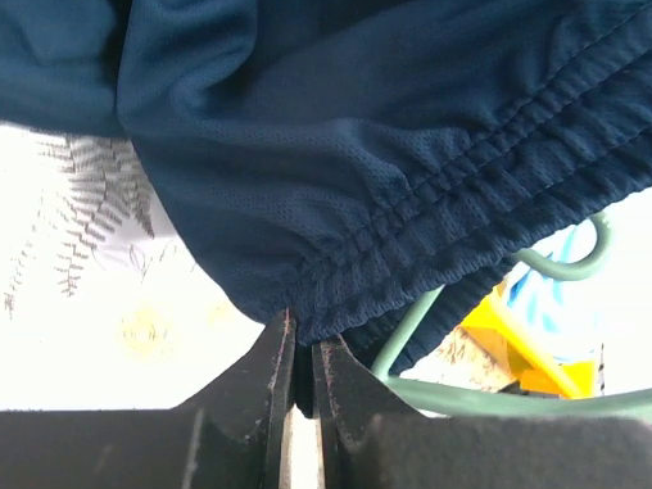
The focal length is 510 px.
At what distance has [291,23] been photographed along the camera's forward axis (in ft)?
0.556

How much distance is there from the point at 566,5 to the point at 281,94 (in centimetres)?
8.3

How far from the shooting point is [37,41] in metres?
0.173

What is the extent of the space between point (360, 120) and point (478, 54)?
33 mm

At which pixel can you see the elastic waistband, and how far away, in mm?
[447,223], 118 mm

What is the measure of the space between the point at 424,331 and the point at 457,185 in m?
0.043

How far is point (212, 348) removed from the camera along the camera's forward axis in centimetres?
24.6

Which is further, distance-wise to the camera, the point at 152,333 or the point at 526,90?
the point at 152,333

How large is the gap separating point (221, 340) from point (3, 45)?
0.503ft

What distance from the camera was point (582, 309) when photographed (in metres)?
0.438

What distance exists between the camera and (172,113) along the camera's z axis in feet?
0.551

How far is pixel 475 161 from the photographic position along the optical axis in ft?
0.387

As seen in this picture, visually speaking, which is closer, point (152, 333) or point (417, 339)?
point (417, 339)

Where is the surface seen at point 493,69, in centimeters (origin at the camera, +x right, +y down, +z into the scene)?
(4.0, -4.1, 12.2)

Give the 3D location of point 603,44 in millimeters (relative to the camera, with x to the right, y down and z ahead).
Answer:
(58, -42, 108)

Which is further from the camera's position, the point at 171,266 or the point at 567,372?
the point at 567,372

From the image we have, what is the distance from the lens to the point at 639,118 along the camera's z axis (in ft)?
0.332

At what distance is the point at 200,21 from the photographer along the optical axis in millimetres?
174
